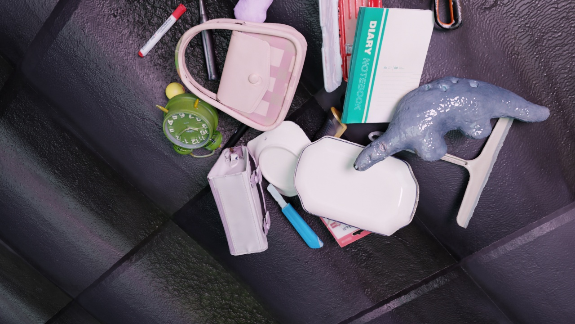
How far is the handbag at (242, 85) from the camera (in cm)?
78.1
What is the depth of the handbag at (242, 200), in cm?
89.0
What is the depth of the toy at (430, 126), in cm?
75.0
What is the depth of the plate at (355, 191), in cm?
83.2
